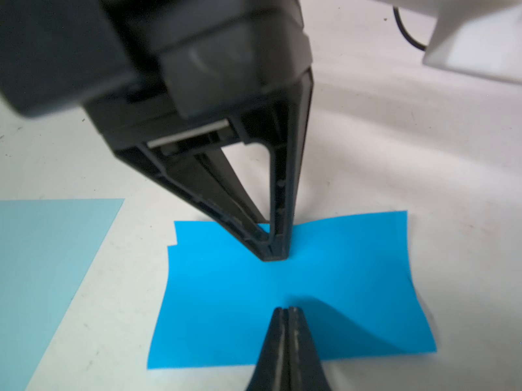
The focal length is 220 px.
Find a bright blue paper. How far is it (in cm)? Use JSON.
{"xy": [343, 276], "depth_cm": 10.8}
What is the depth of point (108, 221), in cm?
14.1
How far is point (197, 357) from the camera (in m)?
0.097
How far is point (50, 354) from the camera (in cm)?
10.4
